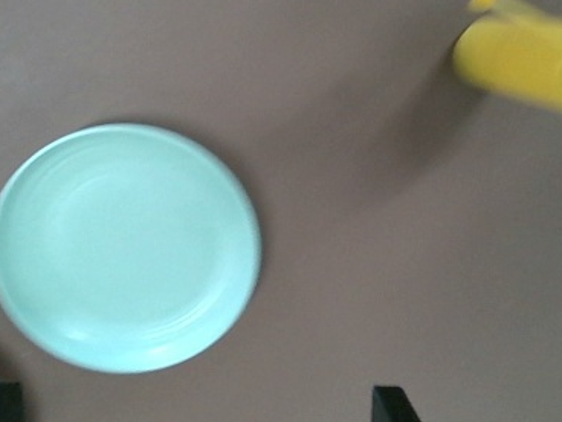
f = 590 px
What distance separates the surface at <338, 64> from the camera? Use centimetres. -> 43.8 centimetres.
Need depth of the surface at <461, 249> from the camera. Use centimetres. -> 50.2 centimetres.
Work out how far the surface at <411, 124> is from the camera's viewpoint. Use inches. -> 18.1 inches.
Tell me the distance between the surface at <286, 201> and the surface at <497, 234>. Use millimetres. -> 180 millimetres.
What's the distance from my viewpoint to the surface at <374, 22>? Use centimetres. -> 43.1 centimetres.
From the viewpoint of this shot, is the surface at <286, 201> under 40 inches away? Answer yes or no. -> Yes.
